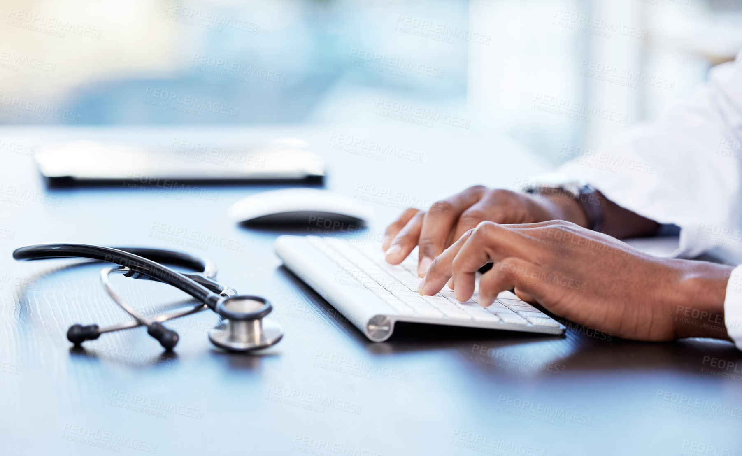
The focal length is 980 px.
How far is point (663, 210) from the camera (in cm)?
82.8
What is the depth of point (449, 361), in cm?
58.6
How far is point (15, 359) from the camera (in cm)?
57.4
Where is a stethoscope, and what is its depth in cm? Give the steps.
Position in the image: (195, 284)
Edge pixels: (17, 248), (282, 331)
Size in the image = √((282 - 17)² + (331 - 248)²) = 278 px
Physical size ≈ 17.3 cm
Depth = focal length · physical size / size in the image = 980 · 17.3 / 278 = 61.0 cm
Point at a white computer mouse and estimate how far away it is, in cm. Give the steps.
Position in the image: (301, 209)
Edge pixels: (229, 208), (372, 210)
Size in the image = √((372 - 229)² + (210 - 208)²) = 143 px
Physical size ≈ 12.5 cm
Depth = focal length · physical size / size in the image = 980 · 12.5 / 143 = 85.7 cm
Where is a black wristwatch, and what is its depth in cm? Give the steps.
Position in the image: (576, 194)
Edge pixels: (530, 182), (604, 213)
Size in the image = √((604 - 530)² + (213 - 182)²) = 80 px
Physical size ≈ 7.2 cm
Depth = focal length · physical size / size in the image = 980 · 7.2 / 80 = 88.2 cm
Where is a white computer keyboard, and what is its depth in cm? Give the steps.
Position in the image: (395, 291)
Edge pixels: (277, 254), (562, 331)
Size in the image = √((562 - 277)² + (331 - 254)²) = 295 px
Physical size ≈ 19.4 cm
Depth = focal length · physical size / size in the image = 980 · 19.4 / 295 = 64.4 cm
